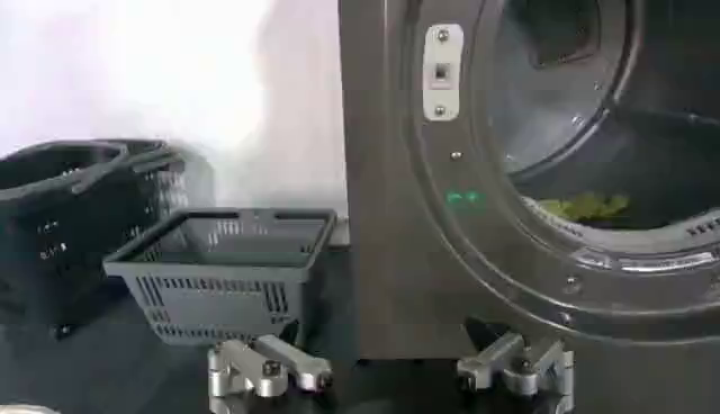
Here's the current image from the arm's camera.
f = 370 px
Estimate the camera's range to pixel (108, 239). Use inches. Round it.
21 in
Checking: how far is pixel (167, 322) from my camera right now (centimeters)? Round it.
46 cm
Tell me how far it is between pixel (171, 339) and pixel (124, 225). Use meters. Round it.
0.20 m
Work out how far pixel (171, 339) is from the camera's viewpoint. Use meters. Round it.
0.47 m
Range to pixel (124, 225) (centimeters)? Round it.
56 cm
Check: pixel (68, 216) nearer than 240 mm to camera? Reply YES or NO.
NO
